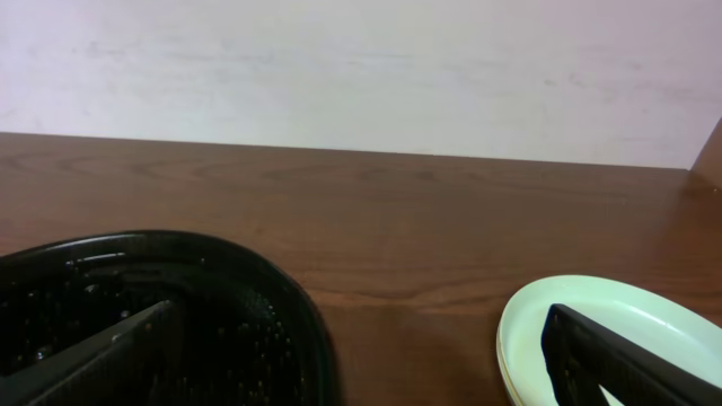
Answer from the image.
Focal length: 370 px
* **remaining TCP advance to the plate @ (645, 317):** 166 millimetres.
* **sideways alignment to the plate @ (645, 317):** 240 millimetres right.
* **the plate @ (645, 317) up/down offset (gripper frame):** 143 millimetres down.
